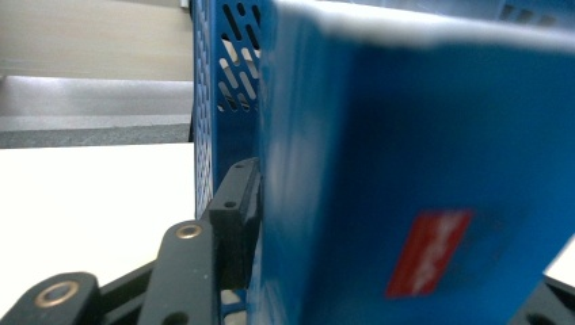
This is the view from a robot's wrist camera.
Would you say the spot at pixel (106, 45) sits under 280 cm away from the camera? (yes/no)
Yes.
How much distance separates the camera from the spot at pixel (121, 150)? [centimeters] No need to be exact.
39 cm.
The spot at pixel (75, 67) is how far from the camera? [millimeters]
1309 mm.
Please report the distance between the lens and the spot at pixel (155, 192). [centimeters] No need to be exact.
34 cm.
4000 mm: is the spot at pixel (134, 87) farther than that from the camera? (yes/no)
No.
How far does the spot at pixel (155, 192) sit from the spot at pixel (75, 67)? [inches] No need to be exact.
53 in.
